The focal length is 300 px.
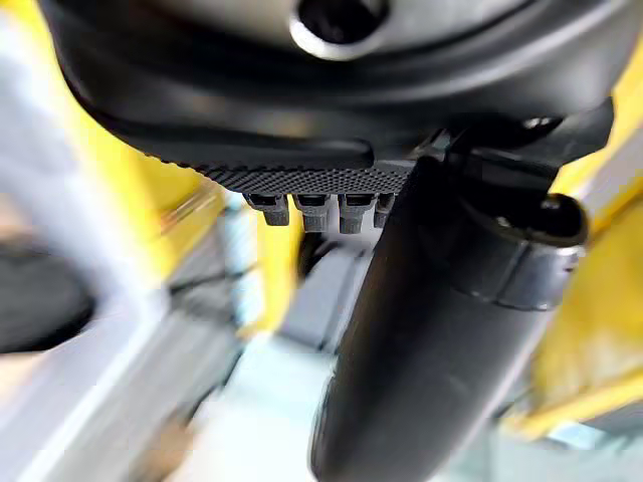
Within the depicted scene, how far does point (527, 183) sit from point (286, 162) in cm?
4.4

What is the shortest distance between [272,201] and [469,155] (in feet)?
0.327

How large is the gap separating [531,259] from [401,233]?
2.1 cm

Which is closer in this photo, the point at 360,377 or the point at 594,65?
the point at 594,65

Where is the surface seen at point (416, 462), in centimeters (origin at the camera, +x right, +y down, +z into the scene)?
(1.8, 4.7, 6.9)

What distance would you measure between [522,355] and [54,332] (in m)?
0.530

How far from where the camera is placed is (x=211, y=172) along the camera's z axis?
80 millimetres

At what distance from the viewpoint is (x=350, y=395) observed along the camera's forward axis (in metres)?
0.069

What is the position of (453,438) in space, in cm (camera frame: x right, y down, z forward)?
(2.4, 3.8, 6.4)

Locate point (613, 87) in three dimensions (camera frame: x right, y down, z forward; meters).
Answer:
(0.043, -0.026, 0.046)

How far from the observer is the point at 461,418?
0.061 metres

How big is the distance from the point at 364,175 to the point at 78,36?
0.196 feet

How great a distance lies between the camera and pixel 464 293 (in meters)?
0.050

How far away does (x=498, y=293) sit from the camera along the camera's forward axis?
0.049 metres

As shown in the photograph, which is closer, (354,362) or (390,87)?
(390,87)

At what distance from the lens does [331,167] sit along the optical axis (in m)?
0.064

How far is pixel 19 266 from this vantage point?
323 millimetres

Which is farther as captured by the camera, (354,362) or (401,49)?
(354,362)

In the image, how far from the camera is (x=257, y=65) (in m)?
0.045

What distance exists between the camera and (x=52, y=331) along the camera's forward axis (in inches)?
15.44
